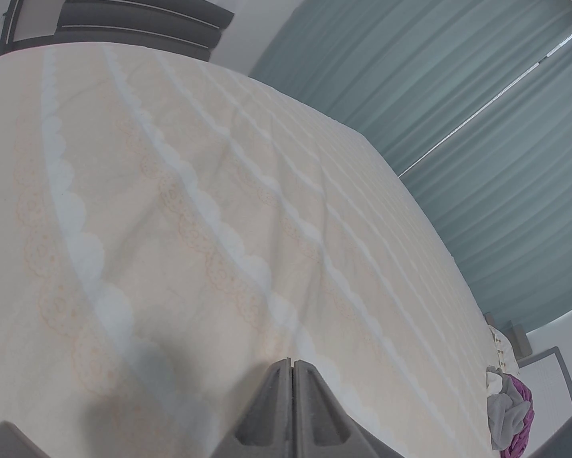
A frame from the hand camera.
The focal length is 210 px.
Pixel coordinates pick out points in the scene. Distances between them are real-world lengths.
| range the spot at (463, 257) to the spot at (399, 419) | 161.7cm |
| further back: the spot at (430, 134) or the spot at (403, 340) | the spot at (430, 134) |
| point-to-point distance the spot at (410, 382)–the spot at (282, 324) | 16.3cm |
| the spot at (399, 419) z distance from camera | 11.5cm |
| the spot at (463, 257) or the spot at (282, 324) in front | the spot at (282, 324) |
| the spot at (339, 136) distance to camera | 62.2cm |
